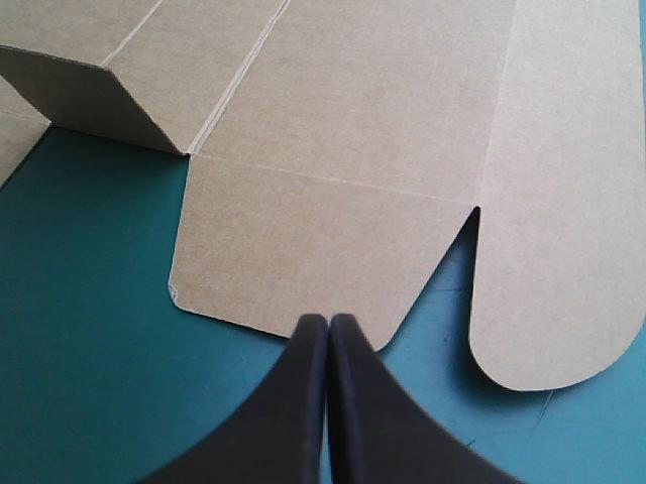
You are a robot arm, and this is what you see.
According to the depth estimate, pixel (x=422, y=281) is twenty-seven centimetres from the camera.
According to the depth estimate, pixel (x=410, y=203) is twenty-nine centimetres from the camera.
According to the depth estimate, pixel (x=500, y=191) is thirty centimetres from the camera.
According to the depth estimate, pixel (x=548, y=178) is thirty centimetres from the camera.
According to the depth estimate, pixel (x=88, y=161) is thirty-one centimetres from the camera.
